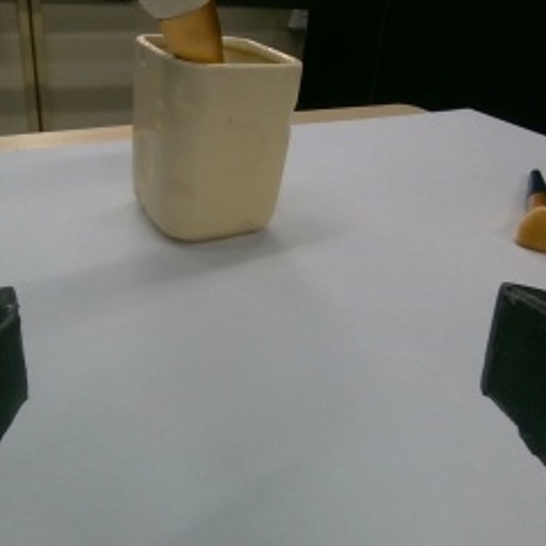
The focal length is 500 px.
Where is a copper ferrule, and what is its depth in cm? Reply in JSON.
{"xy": [192, 30], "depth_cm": 24.1}
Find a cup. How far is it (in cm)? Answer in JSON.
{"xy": [212, 108], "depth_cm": 26.2}
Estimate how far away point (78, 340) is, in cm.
23.4
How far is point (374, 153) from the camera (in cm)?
49.3
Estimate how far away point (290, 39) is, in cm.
180.5
